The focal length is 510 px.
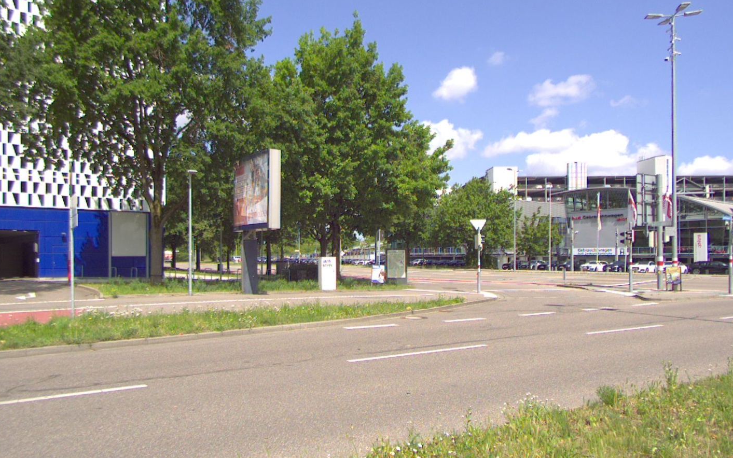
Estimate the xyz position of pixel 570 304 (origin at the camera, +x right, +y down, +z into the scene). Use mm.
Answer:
(6493, 2347, 16919)

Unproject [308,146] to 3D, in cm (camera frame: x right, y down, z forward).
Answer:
(-314, -421, 2718)

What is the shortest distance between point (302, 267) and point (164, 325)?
1052 inches

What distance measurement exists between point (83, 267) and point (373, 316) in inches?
1116

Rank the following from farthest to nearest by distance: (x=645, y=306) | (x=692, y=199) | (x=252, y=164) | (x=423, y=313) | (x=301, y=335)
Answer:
1. (x=692, y=199)
2. (x=252, y=164)
3. (x=645, y=306)
4. (x=423, y=313)
5. (x=301, y=335)

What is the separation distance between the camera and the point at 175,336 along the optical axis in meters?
9.73

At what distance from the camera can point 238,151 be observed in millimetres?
23855

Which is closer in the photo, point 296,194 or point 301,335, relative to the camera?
point 301,335

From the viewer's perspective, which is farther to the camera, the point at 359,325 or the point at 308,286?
the point at 308,286

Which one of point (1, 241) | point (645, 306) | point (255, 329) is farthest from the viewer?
point (1, 241)

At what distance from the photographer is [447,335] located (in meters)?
9.96

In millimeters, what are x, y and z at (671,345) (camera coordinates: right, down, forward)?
(5095, 1894, 9033)

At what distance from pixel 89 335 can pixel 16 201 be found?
28708 mm

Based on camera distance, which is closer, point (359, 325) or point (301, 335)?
point (301, 335)

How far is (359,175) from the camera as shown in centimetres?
3525

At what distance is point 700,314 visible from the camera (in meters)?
14.4

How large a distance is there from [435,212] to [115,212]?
50.0m

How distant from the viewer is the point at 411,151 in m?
30.6

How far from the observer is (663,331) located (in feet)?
35.3

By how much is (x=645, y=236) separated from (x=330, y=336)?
2680 cm

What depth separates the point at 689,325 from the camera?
1181 cm

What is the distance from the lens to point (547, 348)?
335 inches

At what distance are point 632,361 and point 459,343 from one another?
260 cm
